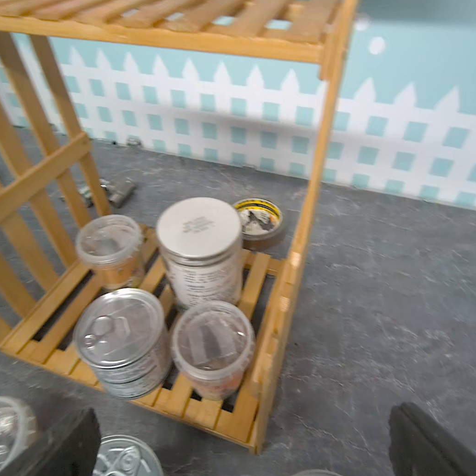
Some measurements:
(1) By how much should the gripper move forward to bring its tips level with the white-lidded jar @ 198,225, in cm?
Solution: 22.6 centimetres.
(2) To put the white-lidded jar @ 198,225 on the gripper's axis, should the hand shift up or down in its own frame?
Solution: Down.
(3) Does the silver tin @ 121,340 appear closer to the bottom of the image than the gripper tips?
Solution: No.
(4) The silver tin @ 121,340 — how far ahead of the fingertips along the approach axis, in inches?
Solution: 5.8 inches.
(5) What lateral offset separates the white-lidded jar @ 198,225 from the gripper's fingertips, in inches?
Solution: Left: 1.8 inches.
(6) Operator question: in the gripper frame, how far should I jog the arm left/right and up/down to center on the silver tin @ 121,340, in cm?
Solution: Left: 10.8 centimetres, then down: 9.5 centimetres.
